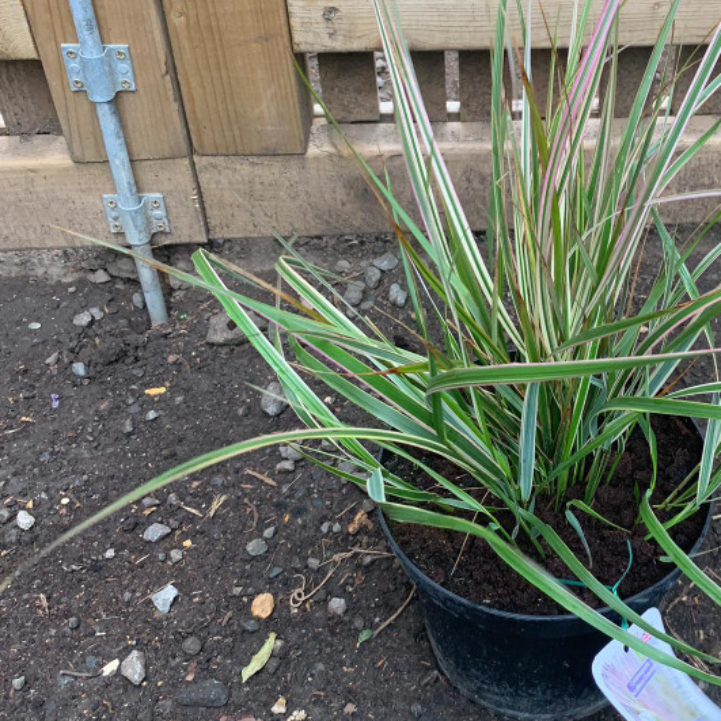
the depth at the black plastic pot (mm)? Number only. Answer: 964
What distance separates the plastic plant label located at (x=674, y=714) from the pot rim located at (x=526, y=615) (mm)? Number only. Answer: 116
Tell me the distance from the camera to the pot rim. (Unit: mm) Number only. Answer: 911
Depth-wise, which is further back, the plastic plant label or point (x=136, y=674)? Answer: point (x=136, y=674)
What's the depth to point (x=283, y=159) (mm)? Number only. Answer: 1330
